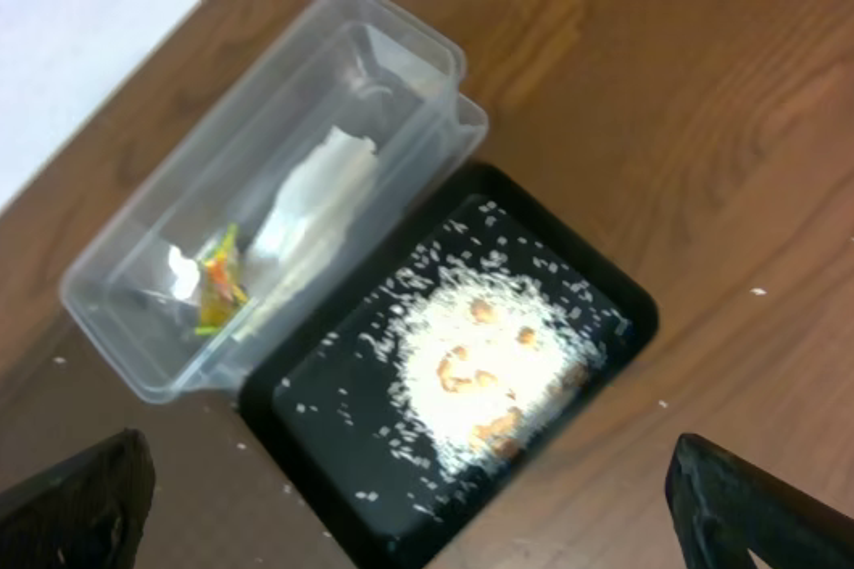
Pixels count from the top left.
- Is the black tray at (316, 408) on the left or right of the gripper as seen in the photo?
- Left
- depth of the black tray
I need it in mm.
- 420 mm
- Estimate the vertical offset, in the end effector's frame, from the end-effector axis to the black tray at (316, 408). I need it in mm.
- 191 mm down
